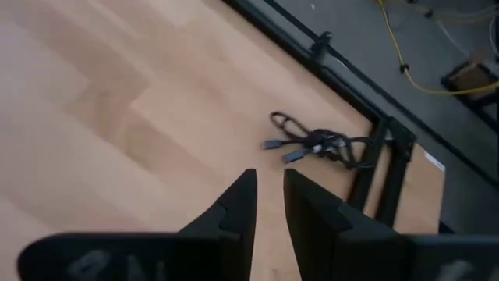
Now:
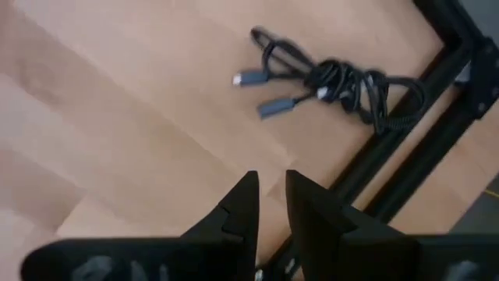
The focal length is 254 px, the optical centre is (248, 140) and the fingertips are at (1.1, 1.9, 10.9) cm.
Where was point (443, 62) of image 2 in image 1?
[376, 131]
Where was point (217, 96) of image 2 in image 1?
[250, 158]
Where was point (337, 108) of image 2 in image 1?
[327, 159]
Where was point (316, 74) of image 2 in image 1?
[312, 137]
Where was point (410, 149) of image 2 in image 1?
[380, 187]
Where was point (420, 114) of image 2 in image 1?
[377, 158]
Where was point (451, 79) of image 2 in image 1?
[383, 139]
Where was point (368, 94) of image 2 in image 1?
[343, 148]
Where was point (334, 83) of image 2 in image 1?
[322, 142]
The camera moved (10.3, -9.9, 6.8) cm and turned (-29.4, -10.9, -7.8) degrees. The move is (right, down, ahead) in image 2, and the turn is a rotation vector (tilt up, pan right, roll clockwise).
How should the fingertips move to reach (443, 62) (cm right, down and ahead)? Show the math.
Match in image 1: (376, 131)
Lens distortion: small
Corrected for the turn = (376, 131) rotated by (29.4, 10.9, 7.8) degrees = (484, 2)
Disparity in y = 2 - 62 = -60 px
Pixels from centre = 2 - 140 = -138 px
Depth = (focal length * move down - pixels from centre * move ahead) / disparity = (254 * (-9.9) - (-138) * 6.8) / (-60) = (-2514.6 - (-938.4)) / (-60) = -1576.2 / (-60) = 26.3 cm
Right of the camera ≈ 20.5 cm
Down from the camera ≈ -8.1 cm
From the fingertips = (right, down, depth) - fingertips = (20.5, -8.1, 26.3) - (1.1, 1.9, 10.9) = (19.4, -10.0, 15.4) cm
Would the fingertips close on that exact spot? no
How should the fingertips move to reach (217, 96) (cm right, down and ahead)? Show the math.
Match in image 1: (250, 158)
Lens distortion: small
Corrected for the turn = (250, 158) rotated by (29.4, 10.9, 7.8) degrees = (310, 22)
Disparity in x = 310 - 217 = 93 px
Pixels from centre = 310 - 248 = 62 px
Depth = (focal length * move right - pixels from centre * move ahead) / disparity = (254 * 10.3 - 62 * 6.8) / 93 = (2616.2 - 421.6) / 93 = 2194.6 / 93 = 23.6 cm
Right of the camera = (x - centre x) * depth / focal length = (217 - 248) * 23.6 / 254 = -2.9 cm
Down from the camera = (y - centre y) * depth / focal length = (96 - 140) * 23.6 / 254 = -4.1 cm
From the fingertips = (right, down, depth) - fingertips = (-2.9, -4.1, 23.6) - (1.1, 1.9, 10.9) = (-4.0, -6.0, 12.7) cm
Would the fingertips close on that exact spot? no
